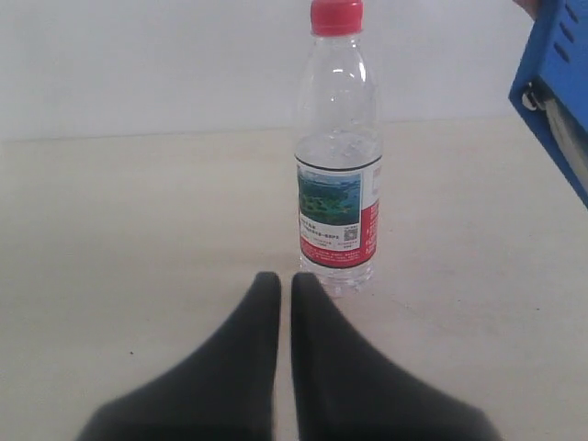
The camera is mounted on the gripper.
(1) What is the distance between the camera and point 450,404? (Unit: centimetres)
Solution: Estimated at 5.8cm.
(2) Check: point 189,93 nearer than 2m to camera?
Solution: yes
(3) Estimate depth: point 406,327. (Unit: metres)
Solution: 0.358m from the camera.
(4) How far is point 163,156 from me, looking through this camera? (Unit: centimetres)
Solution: It's roughly 65.8cm from the lens.
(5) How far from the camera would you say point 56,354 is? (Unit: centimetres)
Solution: Point 56,354 sits about 36.3cm away.
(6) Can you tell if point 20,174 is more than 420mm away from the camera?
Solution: yes
